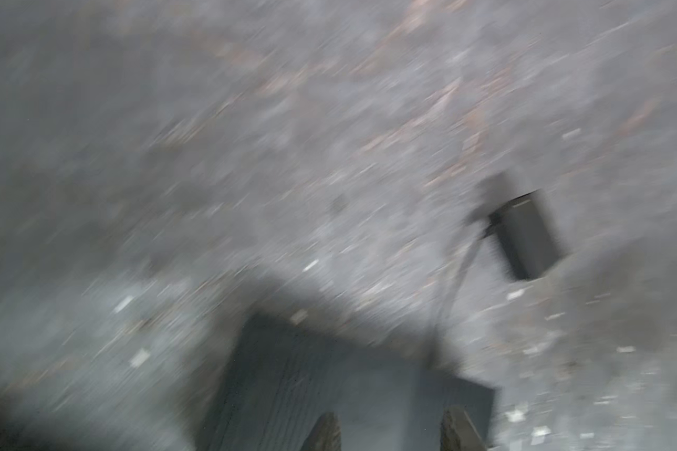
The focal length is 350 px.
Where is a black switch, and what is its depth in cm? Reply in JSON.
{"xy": [520, 229], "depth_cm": 23.6}
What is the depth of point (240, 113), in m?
0.199
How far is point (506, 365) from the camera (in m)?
0.243
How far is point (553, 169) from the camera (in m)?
0.296
